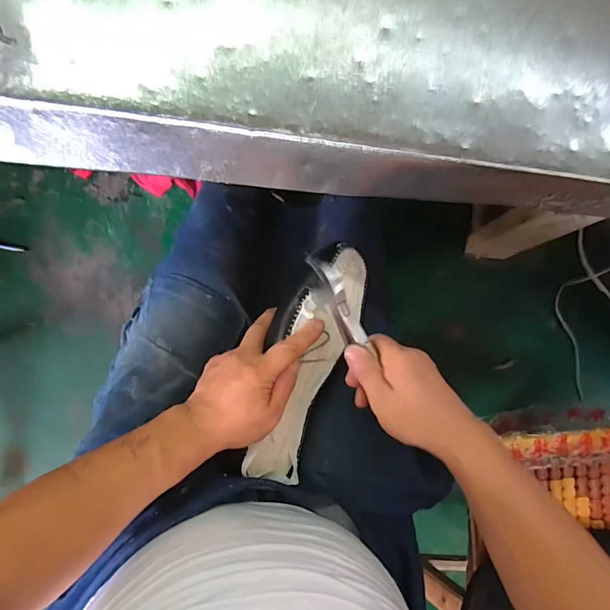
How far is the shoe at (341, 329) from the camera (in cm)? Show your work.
Edges: (358, 253), (246, 477)
Real span across the view ~ 25.0 cm
Span in the image = sqrt((358 - 246)**2 + (477 - 253)**2) = 250 px
Focal length ~ 420 px
Distance = focal length * real span / span in the image = 420 * 25.0 / 250 = 42.0 cm
